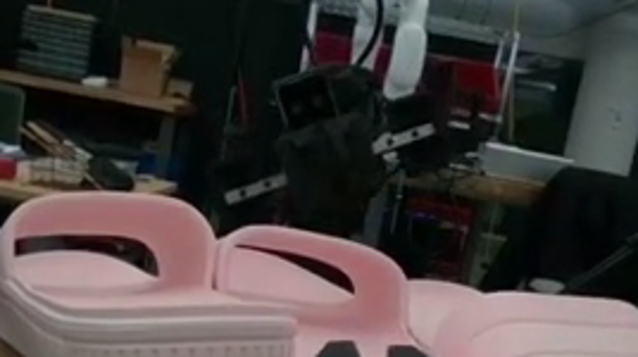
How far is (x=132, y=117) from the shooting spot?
5224 millimetres

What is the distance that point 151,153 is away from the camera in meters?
5.197

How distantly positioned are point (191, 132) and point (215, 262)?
16.326 feet

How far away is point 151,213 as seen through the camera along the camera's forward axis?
34.7 centimetres

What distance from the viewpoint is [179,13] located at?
5274mm

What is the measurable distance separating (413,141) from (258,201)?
132mm

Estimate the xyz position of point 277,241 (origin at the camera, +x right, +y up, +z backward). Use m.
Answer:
(-0.020, -0.031, -0.369)

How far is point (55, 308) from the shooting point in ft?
0.865

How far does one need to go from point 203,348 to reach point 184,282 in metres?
0.113

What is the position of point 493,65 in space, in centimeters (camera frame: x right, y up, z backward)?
(115.9, 74.2, -524.6)

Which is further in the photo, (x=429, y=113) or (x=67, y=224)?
(x=429, y=113)

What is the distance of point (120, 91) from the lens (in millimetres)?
5086

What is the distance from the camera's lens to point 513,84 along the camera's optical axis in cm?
526.5

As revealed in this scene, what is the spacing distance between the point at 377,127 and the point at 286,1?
4835mm

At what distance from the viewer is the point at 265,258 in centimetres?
36.4

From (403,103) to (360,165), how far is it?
0.074m

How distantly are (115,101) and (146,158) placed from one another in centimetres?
42.2

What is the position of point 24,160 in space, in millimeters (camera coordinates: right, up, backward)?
(-931, 54, -2429)

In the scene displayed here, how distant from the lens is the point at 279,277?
1.187ft
